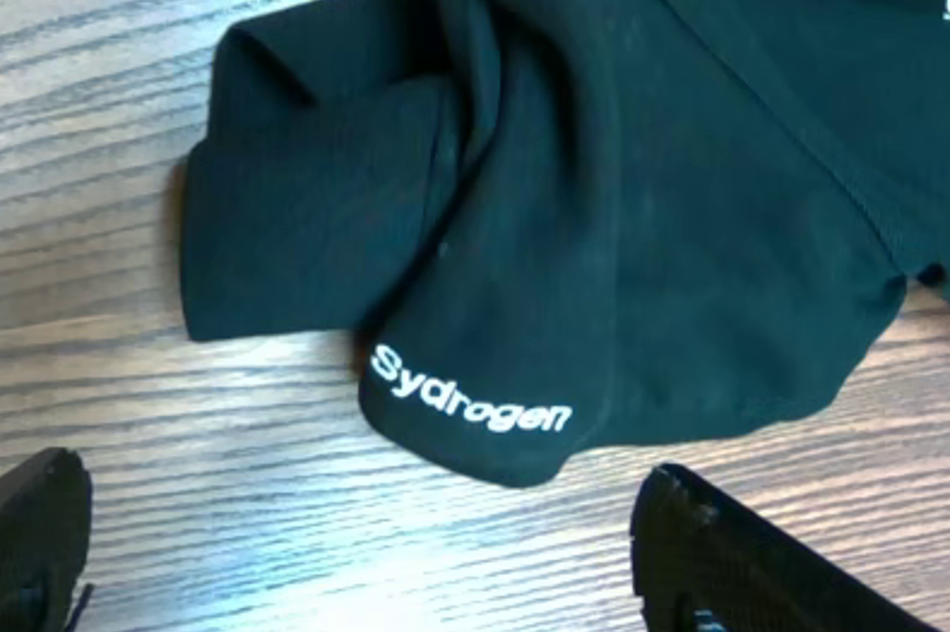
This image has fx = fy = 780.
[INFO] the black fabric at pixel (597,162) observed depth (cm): 16
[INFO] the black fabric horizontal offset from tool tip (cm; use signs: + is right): 5
